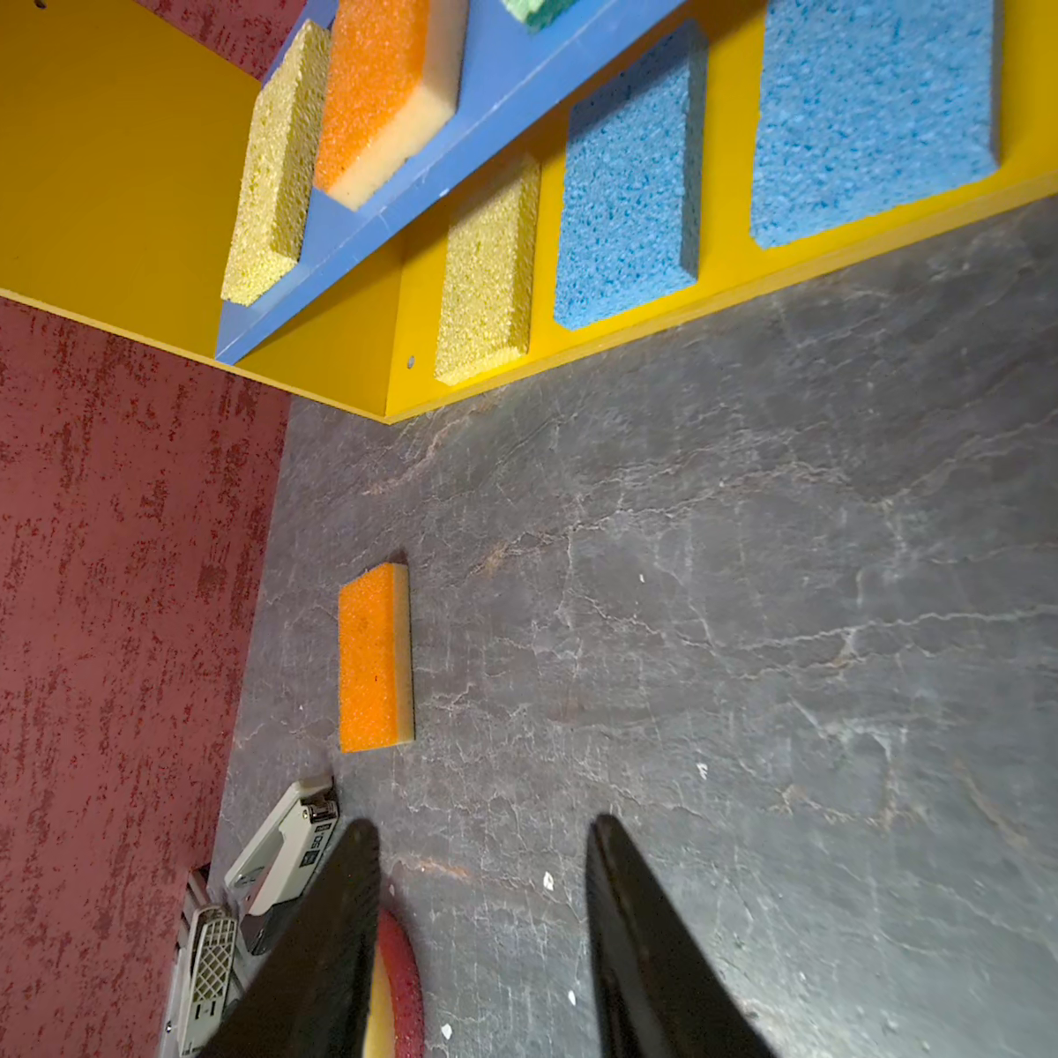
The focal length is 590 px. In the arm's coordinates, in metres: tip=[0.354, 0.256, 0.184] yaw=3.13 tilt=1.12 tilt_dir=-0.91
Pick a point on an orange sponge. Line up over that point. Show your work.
Orange sponge: at (374, 681)
Going straight down, the gripper lands at: (886, 796)
Gap right in the image ~ -0.293 m
Gap up in the image ~ 0.049 m
Image right, in the arm's axes = (cos(yaw), sin(yaw)) = (cos(3.13), sin(3.13)) = (-1.000, 0.012)
Image up, in the arm's axes = (-sin(yaw), cos(yaw)) = (-0.012, -1.000)
Move = gap right * image right + gap up * image up = -0.293 * (-1.000, 0.012) + 0.049 * (-0.012, -1.000) = (0.292, -0.053) m
Target = tip + move = (0.354, 0.256) + (0.292, -0.053) = (0.646, 0.203) m
Length of the move = sqrt(0.292**2 + (-0.053)**2) = 0.297 m
Lined up already (within 0.02 m)? 0.297 >= 0.02, so no
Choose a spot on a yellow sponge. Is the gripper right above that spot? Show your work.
Yellow sponge: at (492, 236)
Going straight down, the gripper lands at: (886, 796)
Gap right in the image ~ -0.148 m
Gap up in the image ~ 0.294 m
Image right, in the arm's axes = (cos(yaw), sin(yaw)) = (cos(3.13), sin(3.13)) = (-1.000, 0.012)
Image up, in the arm's axes = (-sin(yaw), cos(yaw)) = (-0.012, -1.000)
Move = gap right * image right + gap up * image up = -0.148 * (-1.000, 0.012) + 0.294 * (-0.012, -1.000) = (0.144, -0.296) m
Target = tip + move = (0.354, 0.256) + (0.144, -0.296) = (0.498, -0.040) m
Length of the move = sqrt(0.144**2 + (-0.296)**2) = 0.329 m
Lined up (within 0.02 m)? 0.329 >= 0.02, so no
